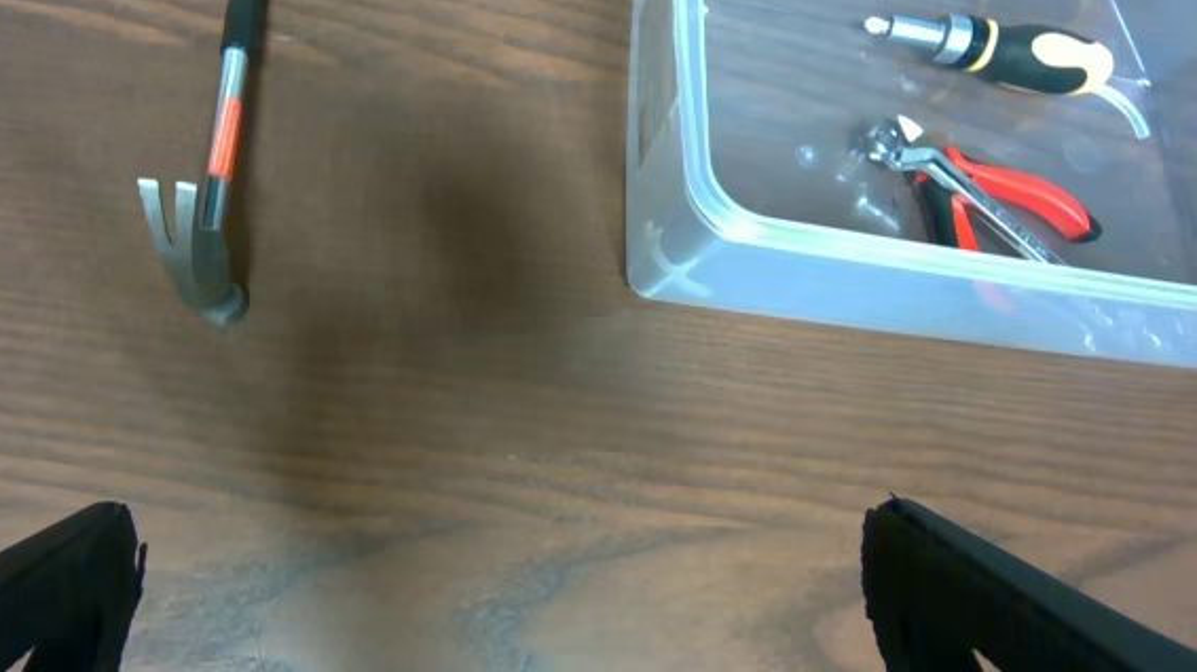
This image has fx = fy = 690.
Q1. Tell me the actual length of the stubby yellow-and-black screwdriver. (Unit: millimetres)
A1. about 114 millimetres

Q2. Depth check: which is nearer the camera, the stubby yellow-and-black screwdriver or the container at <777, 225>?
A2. the container

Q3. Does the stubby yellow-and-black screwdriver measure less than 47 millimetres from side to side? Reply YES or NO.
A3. YES

